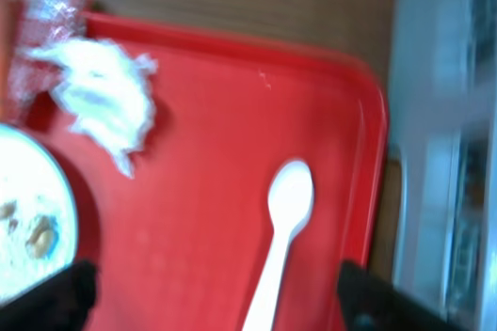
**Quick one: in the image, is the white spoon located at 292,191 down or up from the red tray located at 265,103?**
down

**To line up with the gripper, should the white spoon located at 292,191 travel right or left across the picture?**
left

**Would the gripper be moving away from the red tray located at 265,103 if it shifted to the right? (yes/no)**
no

